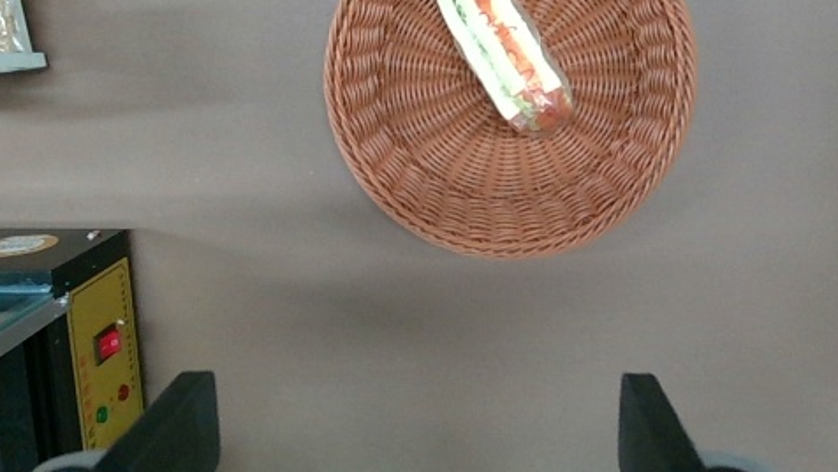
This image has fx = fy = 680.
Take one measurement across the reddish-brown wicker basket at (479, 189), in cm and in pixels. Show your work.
True size ≈ 29.0 cm
Opposite edges: (326, 70), (694, 70)
Apparent size = 694 - 326 = 368 px
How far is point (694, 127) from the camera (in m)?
0.60
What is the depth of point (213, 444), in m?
0.15
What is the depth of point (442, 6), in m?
0.54
